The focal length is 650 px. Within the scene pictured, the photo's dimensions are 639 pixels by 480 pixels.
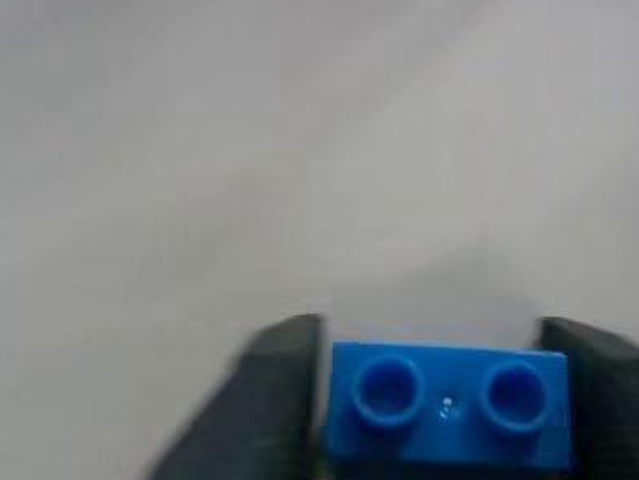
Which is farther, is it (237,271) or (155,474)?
(237,271)

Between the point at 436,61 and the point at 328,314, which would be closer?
the point at 328,314

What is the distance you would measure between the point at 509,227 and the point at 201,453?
6.6 centimetres

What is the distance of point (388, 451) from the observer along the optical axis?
0.085m

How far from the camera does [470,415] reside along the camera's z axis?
0.085 meters

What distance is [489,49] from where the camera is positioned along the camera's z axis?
0.449 feet

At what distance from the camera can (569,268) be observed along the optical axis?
102 millimetres

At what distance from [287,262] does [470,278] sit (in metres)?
0.032

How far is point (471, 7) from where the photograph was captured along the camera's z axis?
0.145m

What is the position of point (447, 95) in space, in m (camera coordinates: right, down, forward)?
(0.026, -0.029, 0.132)

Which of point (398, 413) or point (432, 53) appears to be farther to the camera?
point (432, 53)

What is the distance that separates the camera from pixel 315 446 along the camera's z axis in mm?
90

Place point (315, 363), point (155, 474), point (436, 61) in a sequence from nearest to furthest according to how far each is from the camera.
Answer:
point (155, 474) → point (315, 363) → point (436, 61)

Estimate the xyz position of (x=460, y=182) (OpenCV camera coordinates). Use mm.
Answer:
(26, -11, 119)

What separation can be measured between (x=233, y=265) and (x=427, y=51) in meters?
0.063

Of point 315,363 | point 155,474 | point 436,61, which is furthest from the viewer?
point 436,61

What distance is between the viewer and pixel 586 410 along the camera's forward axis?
0.268ft

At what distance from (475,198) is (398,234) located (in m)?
0.016

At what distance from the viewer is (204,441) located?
2.78 inches

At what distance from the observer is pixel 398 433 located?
3.37 inches

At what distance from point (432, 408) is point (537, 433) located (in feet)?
0.048

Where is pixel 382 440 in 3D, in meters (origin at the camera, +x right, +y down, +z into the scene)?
(0.009, 0.027, 0.086)
